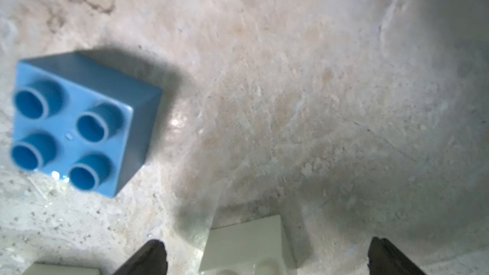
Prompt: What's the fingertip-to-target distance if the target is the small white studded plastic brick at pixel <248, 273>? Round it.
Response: 1 cm

